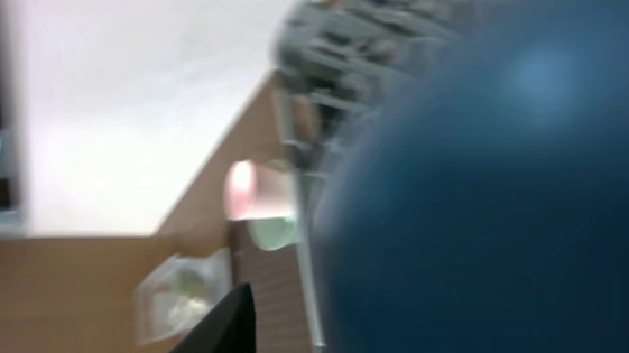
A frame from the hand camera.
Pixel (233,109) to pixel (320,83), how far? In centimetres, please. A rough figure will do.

33

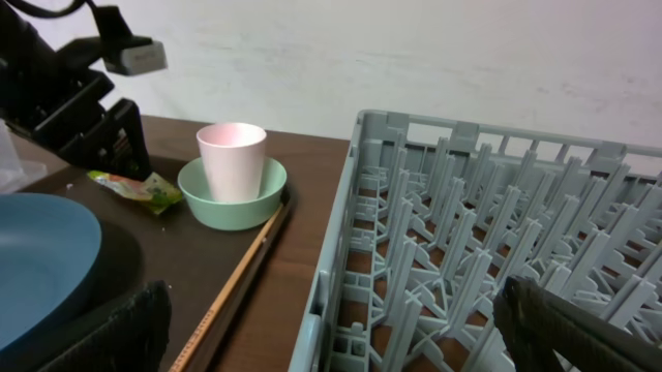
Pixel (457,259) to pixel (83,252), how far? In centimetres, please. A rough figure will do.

33

